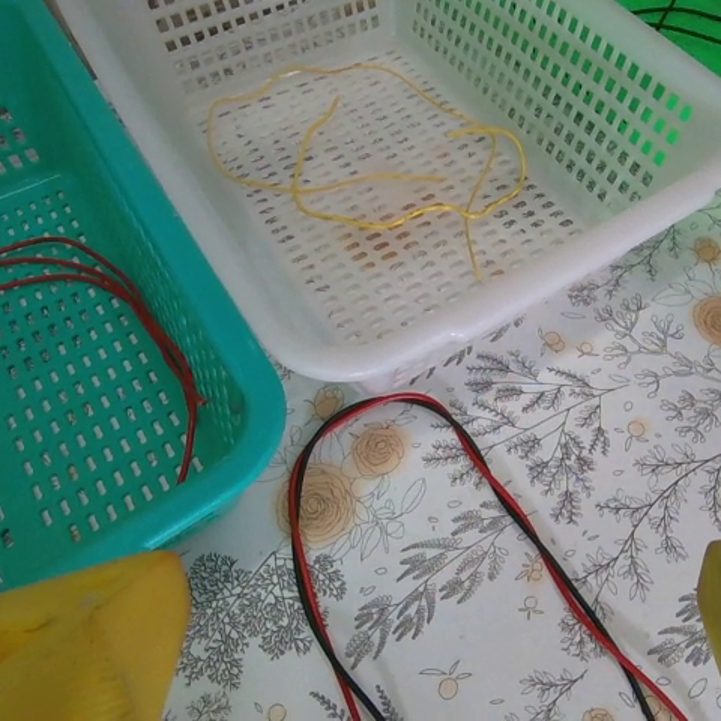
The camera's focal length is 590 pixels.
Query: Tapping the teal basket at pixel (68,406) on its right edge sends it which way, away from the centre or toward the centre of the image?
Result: away from the centre
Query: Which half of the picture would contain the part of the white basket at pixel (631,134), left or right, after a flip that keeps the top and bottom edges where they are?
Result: left
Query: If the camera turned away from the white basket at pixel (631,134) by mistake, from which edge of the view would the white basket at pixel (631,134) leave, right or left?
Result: right
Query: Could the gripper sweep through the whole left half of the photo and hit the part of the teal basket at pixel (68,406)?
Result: yes
